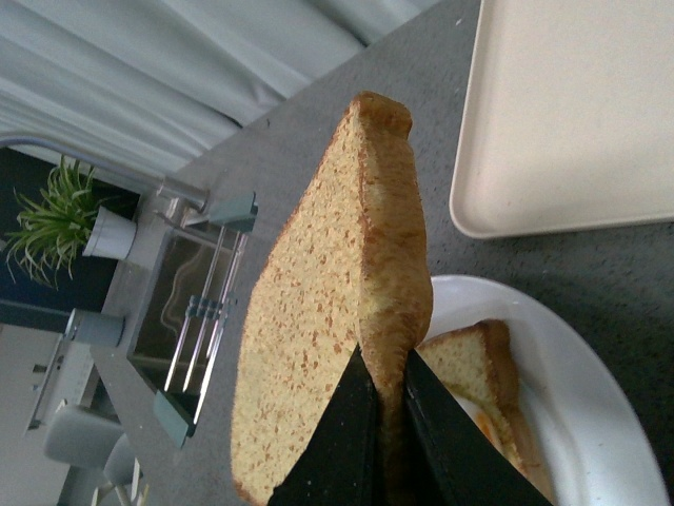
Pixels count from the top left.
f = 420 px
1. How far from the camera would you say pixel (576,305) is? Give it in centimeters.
21.0 centimeters or so.
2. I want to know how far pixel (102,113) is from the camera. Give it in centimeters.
It's roughly 87.4 centimeters from the lens.
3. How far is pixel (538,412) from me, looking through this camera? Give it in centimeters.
19.4 centimeters or so.
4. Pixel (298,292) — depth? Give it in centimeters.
That's 17.6 centimeters.
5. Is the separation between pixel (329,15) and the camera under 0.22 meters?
No.
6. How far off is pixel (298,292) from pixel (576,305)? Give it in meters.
Somewhere around 0.142 meters.
